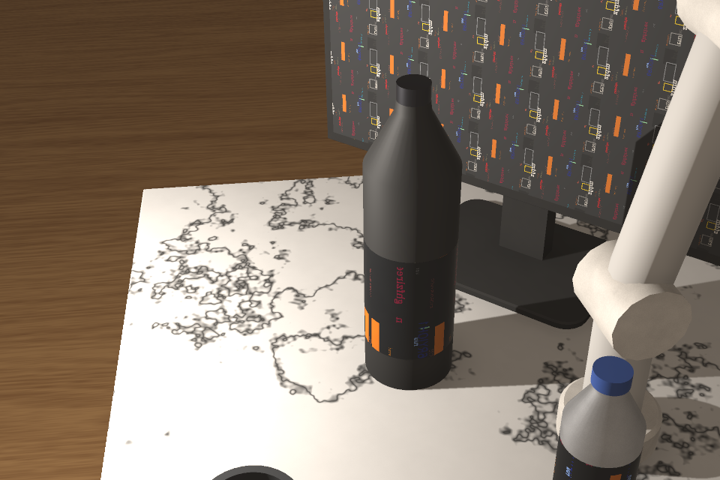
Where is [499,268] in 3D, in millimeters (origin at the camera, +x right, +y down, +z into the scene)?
(157, 32, 1122)

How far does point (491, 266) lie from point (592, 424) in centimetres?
39.4

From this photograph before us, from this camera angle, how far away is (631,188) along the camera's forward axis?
100.9 centimetres

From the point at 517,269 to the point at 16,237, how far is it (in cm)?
149.7

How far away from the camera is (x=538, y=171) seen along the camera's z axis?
1.064 m

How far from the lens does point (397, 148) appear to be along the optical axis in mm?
843

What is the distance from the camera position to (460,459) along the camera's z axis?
90.3cm

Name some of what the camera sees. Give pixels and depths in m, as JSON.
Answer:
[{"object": "monitor", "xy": [523, 122], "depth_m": 1.044}]

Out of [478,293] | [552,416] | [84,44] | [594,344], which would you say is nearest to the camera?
[594,344]

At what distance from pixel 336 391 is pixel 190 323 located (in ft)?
0.625

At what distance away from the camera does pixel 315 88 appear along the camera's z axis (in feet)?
9.398

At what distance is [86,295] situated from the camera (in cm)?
208.7

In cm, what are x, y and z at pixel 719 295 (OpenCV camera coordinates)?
(39.4, 6.1, 109.2)

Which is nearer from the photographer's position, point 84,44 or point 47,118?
point 47,118

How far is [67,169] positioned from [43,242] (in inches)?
12.59

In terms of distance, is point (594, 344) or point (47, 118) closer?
point (594, 344)

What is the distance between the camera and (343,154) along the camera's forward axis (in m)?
2.557

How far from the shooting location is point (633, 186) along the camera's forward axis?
1006 millimetres
